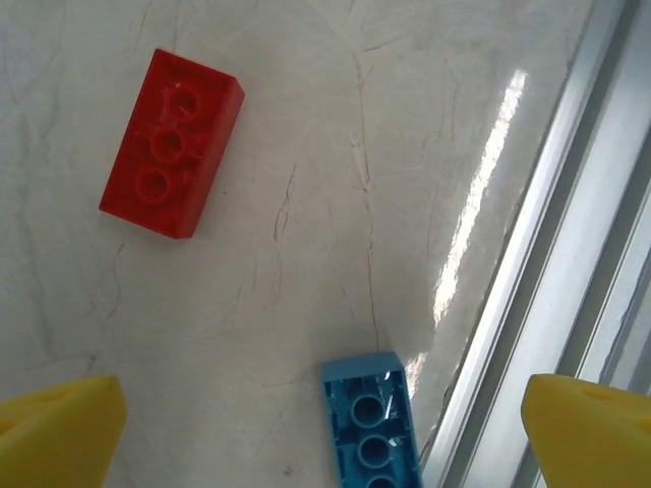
(1) Which vertical edge of the picture, right or left, is furthest from the red lego near [188, 102]?
Solution: Right
(2) From the camera's view, which side of the red lego near [188, 102], right or left, is nearer to the gripper?
Solution: Right
